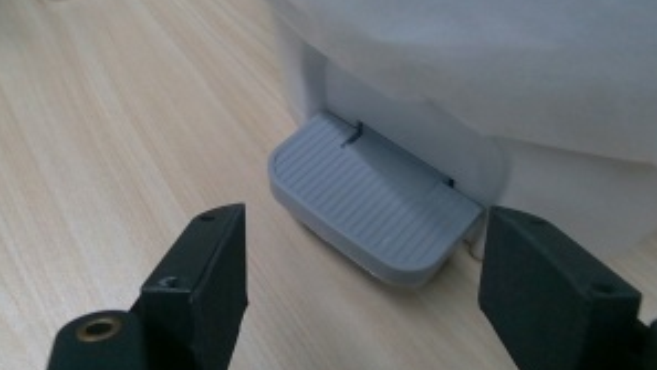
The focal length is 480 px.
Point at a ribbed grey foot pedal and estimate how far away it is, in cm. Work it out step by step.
Location: (368, 198)
Opposite edges: (287, 140), (449, 253)
Size in pixels = √((449 − 287)² + (253 − 140)²) = 198 px
Physical size ≈ 6.7 cm
Distance from the camera = focal length × physical size / size in pixels = 480 × 6.7 / 198 = 16.2 cm
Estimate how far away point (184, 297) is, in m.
0.069
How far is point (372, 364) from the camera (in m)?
0.158
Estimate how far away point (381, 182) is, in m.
0.160
